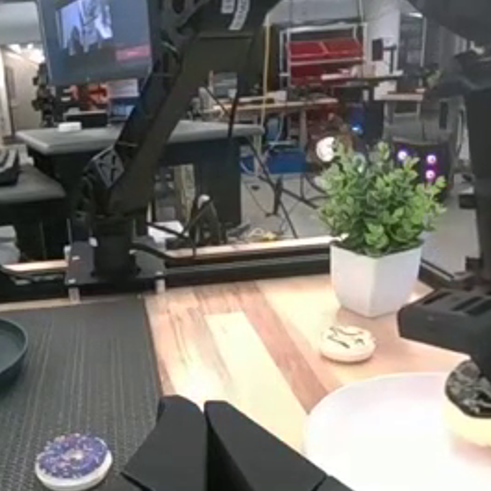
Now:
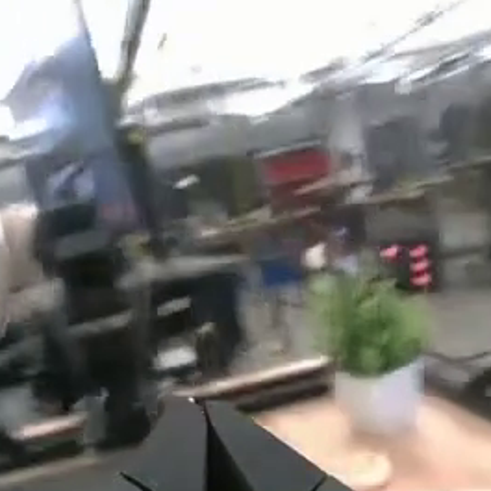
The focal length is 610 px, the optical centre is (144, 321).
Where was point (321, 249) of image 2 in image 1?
[334, 142]
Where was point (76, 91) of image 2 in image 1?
out of view
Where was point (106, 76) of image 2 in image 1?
out of view
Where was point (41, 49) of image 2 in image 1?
out of view
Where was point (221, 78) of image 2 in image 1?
out of view
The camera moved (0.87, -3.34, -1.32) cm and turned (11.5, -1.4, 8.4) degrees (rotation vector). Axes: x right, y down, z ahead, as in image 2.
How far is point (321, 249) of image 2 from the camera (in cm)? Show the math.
Match in image 1: (334, 142)
Lens distortion: small
Corrected for the turn = (334, 142) rotated by (-11.5, 1.4, -8.4) degrees = (324, 242)
Parallax in y = 242 - 249 = -7 px, too small to triangulate
Depth by eye ~ 352.9 cm
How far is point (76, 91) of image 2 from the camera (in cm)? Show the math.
Match in image 1: out of view, so can't triangulate
Depth by eye ~ 309.8 cm
